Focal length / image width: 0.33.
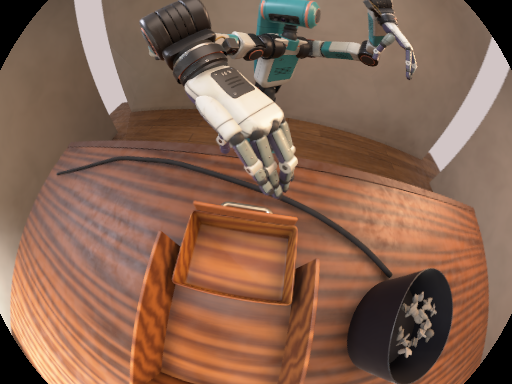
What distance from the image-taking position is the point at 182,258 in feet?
0.938

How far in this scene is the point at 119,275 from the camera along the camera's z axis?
0.942 feet

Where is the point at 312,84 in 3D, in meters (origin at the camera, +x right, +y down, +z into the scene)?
(0.592, -1.126, 1.476)

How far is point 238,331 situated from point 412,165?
2.776 metres

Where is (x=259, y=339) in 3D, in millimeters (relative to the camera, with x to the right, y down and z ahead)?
(7, 292, 249)

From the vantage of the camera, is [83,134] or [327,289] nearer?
[327,289]

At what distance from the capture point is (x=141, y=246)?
1.104ft

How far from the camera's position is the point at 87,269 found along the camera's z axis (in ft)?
0.888

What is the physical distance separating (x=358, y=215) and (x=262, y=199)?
0.277m

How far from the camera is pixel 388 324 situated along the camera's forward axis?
0.162m

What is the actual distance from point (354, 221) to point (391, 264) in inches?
6.93

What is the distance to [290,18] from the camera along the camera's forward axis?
403 mm

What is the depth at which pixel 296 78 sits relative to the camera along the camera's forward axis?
1.456 metres

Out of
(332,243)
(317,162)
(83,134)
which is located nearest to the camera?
(332,243)

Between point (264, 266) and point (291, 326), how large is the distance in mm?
140

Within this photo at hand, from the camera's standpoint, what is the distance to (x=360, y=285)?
314 millimetres

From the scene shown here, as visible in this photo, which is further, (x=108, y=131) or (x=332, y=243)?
(x=108, y=131)

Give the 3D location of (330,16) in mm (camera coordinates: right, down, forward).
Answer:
(656, -1545, 819)

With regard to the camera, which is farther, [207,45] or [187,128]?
[187,128]

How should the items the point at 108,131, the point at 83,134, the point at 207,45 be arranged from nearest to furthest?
the point at 207,45
the point at 83,134
the point at 108,131

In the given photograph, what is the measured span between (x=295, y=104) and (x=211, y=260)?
6.147ft

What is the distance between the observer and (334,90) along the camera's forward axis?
1470mm

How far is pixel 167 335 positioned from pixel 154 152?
538mm
